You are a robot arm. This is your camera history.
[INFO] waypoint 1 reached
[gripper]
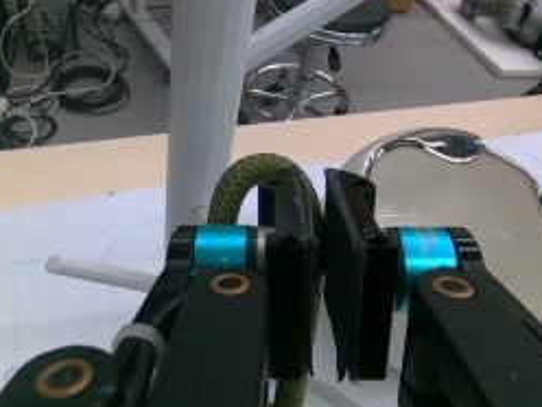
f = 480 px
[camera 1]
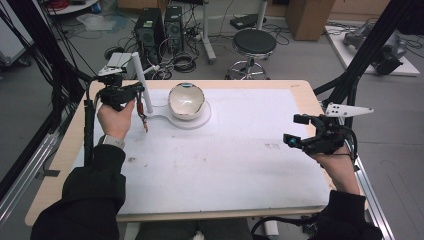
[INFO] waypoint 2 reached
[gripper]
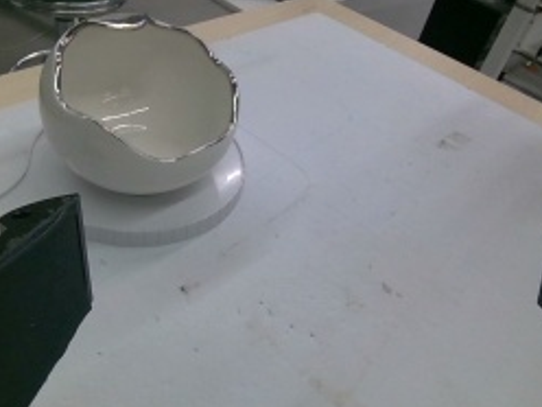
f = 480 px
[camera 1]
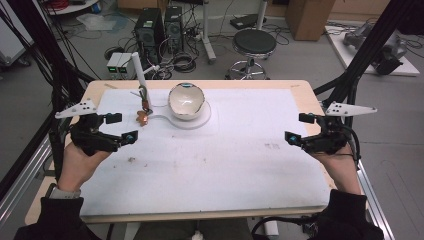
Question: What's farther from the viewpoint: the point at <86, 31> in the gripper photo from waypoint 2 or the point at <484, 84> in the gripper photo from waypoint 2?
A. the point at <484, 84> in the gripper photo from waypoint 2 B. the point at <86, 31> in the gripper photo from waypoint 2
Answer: A

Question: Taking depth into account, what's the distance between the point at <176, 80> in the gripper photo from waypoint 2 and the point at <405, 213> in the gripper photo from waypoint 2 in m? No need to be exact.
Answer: 0.2 meters

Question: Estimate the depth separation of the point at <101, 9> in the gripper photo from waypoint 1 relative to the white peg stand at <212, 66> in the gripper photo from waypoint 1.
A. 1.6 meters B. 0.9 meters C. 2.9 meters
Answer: A

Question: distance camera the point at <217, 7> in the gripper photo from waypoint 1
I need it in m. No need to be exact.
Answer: 0.1 meters

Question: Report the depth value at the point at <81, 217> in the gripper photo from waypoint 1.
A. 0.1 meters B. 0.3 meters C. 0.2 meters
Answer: B

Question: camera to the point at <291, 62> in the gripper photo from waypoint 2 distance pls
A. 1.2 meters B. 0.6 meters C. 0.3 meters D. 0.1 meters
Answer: B

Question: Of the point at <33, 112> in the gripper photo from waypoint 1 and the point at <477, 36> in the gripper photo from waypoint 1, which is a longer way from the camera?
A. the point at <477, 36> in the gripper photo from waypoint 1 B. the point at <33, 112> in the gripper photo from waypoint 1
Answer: A

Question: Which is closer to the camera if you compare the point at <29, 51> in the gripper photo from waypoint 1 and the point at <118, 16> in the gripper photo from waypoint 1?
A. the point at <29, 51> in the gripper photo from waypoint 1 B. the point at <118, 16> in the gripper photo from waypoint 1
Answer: A

